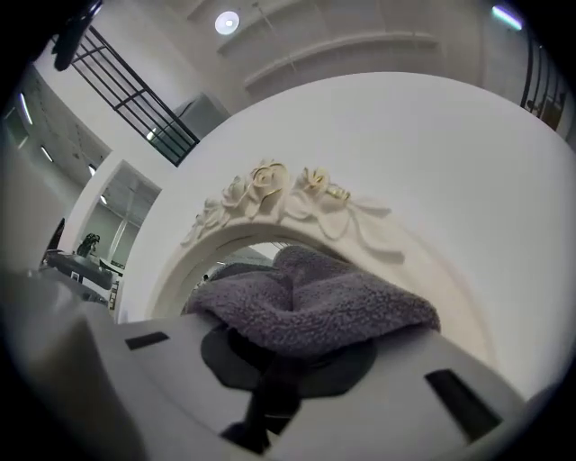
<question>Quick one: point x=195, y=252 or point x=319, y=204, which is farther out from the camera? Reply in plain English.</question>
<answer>Probably point x=195, y=252.</answer>
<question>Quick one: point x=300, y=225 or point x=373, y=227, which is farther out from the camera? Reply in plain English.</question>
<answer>Probably point x=300, y=225.</answer>
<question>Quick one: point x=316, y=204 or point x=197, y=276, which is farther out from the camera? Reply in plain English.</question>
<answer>Probably point x=197, y=276.</answer>
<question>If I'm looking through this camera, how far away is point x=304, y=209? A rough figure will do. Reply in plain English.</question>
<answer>0.12 m or so.</answer>
